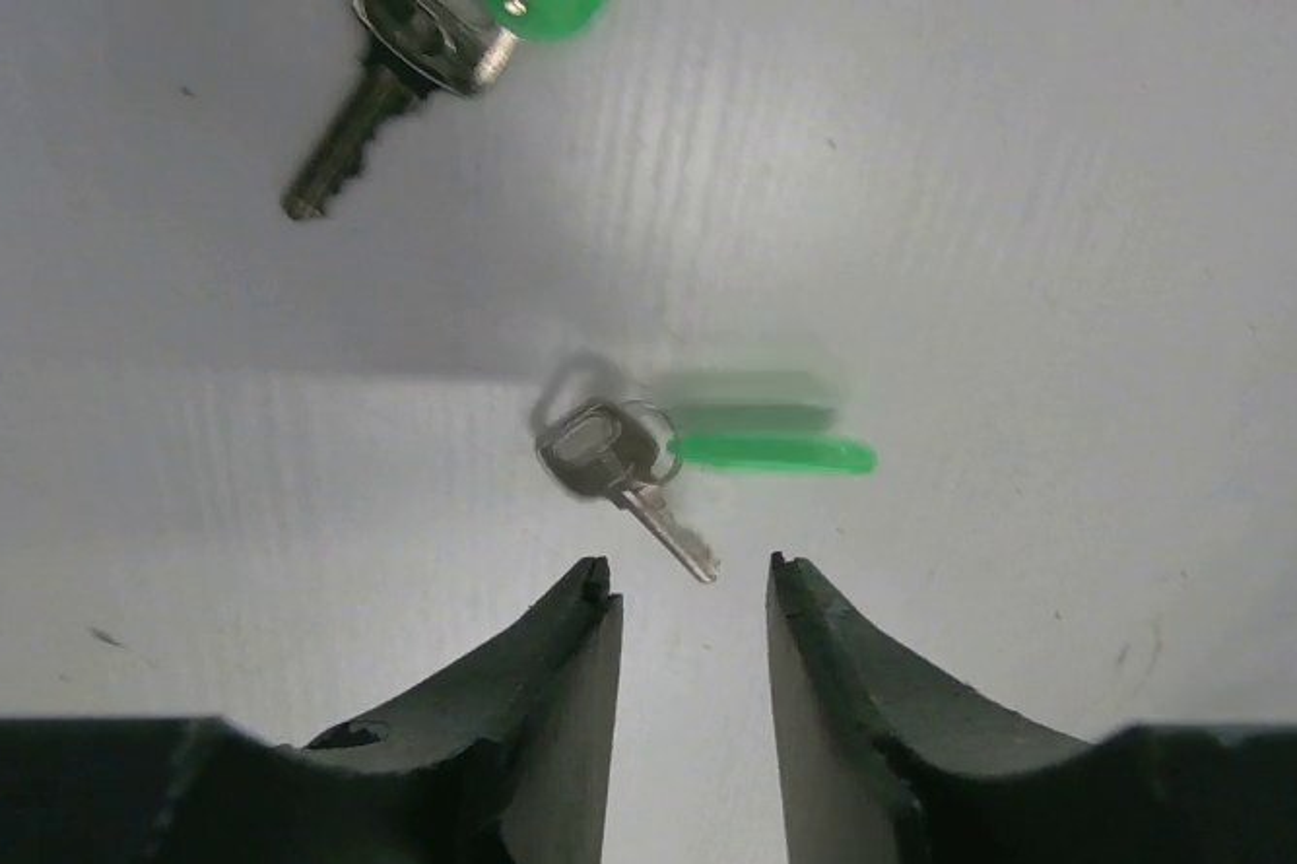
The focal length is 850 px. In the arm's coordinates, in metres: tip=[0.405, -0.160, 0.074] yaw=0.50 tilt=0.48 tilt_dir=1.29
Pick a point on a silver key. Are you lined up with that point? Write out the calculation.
Silver key: pixel (598, 447)
Going straight down, the gripper lands at: (625, 446)
Offset right in the picture: about -0.005 m
Offset up in the picture: about 0.001 m
Picture right, in the arm's axes = (cos(yaw), sin(yaw)) = (cos(0.50), sin(0.50)) = (0.878, 0.479)
Picture up, in the arm's axes = (-sin(yaw), cos(yaw)) = (-0.479, 0.878)
Move = offset right * picture right + offset up * picture up = -0.005 * (0.878, 0.479) + 0.001 * (-0.479, 0.878) = (-0.005, -0.002) m
Target = tip + move = (0.405, -0.160) + (-0.005, -0.002) = (0.400, -0.162) m
Distance to move = sqrt((-0.005)^2 + (-0.002)^2) = 0.005 m
Lined up (within 0.02 m)? 0.005 < 0.02, so yes
